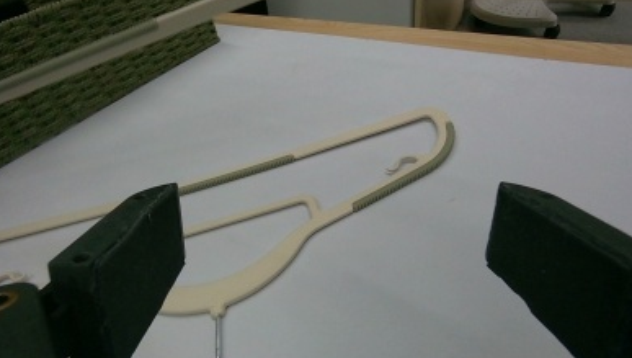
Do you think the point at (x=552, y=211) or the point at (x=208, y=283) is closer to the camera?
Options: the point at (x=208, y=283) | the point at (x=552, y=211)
the point at (x=552, y=211)
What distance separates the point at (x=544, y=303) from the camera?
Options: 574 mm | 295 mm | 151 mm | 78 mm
78 mm
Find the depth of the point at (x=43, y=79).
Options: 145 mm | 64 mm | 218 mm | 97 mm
218 mm
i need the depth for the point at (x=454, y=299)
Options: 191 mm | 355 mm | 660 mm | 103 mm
191 mm
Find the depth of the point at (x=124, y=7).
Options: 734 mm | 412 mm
412 mm
